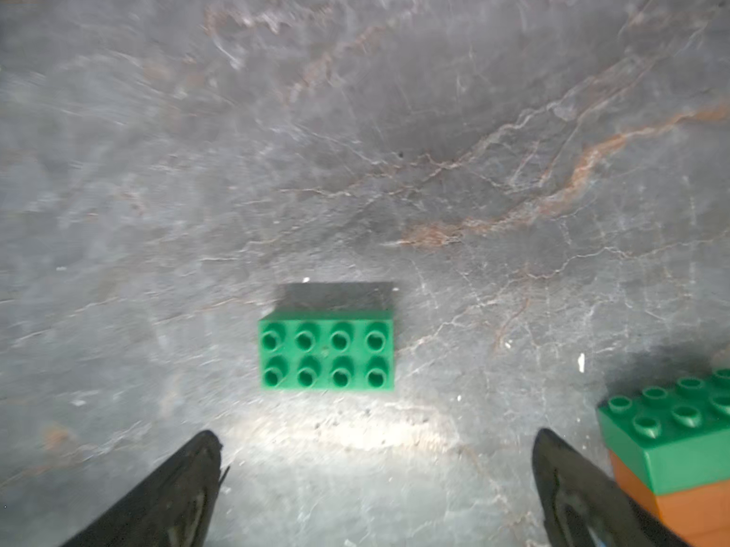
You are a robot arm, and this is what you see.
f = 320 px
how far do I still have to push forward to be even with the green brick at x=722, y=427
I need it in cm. ~2.5 cm
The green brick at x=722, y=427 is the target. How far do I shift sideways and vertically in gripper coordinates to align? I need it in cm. Right by 13.7 cm and down by 2.3 cm
